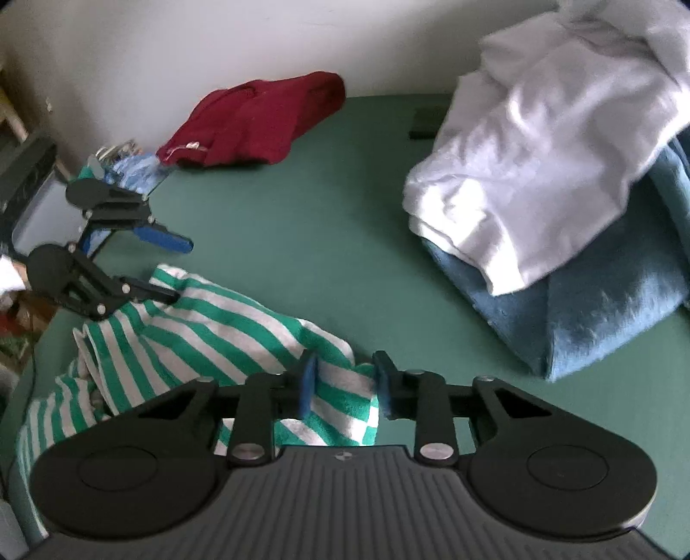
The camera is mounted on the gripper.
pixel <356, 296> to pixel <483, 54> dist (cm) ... 27
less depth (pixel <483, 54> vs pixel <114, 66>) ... pixel <483, 54>
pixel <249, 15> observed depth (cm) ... 37
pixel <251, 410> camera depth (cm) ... 8
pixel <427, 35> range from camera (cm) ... 31
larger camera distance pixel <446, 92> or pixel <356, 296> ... pixel <446, 92>
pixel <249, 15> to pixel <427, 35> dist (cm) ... 29
